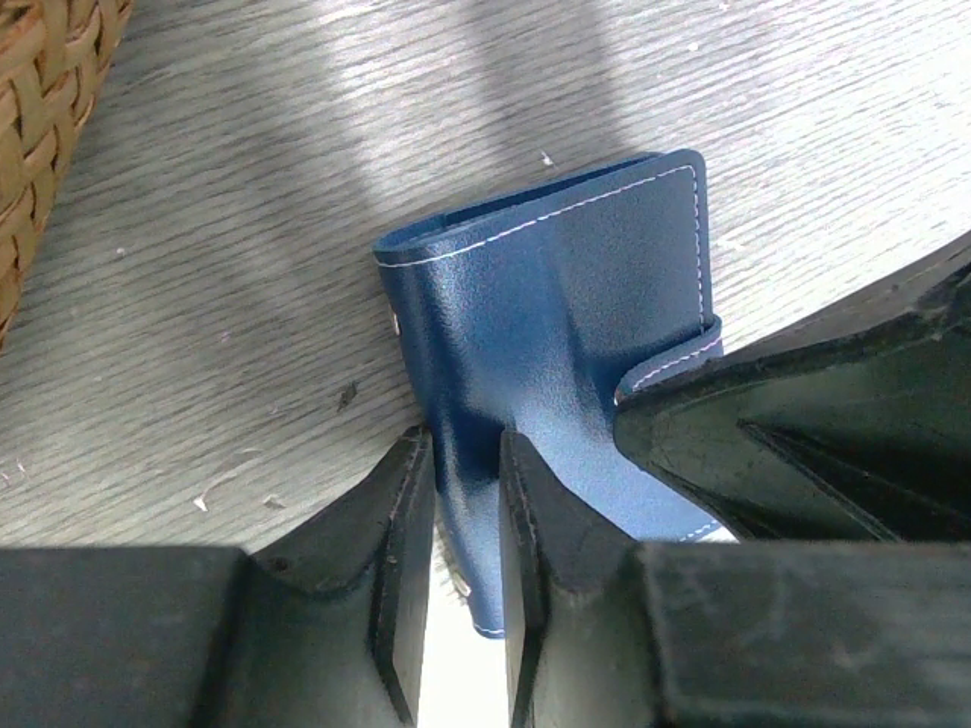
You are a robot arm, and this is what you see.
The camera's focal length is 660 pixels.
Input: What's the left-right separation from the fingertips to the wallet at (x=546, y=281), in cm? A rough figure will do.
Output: right 2
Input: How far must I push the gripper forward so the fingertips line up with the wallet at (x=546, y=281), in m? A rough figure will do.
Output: 0.02
